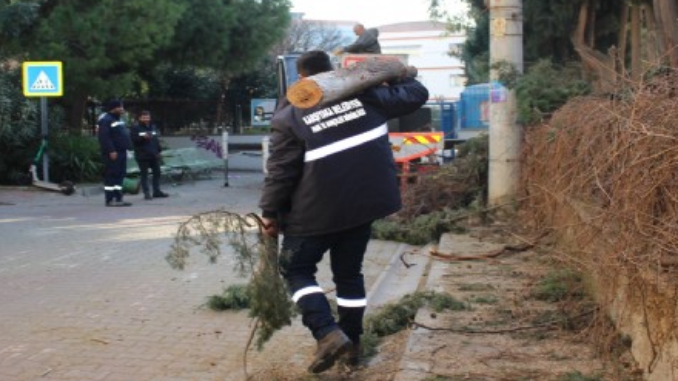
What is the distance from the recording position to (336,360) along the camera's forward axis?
502 cm

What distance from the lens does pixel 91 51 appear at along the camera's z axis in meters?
20.0

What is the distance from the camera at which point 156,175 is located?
18.5 metres

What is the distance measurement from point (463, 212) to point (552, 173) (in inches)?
131

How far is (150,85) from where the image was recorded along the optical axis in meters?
32.9

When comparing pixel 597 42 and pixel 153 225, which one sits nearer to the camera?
pixel 153 225

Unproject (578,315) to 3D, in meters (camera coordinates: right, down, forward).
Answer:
(1.50, 0.78, 5.83)

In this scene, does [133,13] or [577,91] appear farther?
[133,13]

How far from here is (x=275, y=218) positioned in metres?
5.19

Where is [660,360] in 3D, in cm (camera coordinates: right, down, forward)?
(149, 79, 432)

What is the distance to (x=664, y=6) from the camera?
12.3 metres

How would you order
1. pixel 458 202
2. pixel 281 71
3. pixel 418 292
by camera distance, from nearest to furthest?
1. pixel 418 292
2. pixel 458 202
3. pixel 281 71

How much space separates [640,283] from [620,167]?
0.52 meters

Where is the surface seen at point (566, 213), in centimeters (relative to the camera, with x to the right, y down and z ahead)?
(161, 16, 658)

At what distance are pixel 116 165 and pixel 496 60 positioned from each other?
8171 mm

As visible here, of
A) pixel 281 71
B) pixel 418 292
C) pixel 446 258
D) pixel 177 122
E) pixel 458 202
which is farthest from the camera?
pixel 177 122

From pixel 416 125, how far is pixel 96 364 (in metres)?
13.6

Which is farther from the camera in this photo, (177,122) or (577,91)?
(177,122)

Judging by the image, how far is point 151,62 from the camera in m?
25.4

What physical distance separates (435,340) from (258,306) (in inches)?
44.9

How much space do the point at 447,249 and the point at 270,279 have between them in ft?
14.1

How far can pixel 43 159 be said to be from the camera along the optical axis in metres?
19.6

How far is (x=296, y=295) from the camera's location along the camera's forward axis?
5.19m
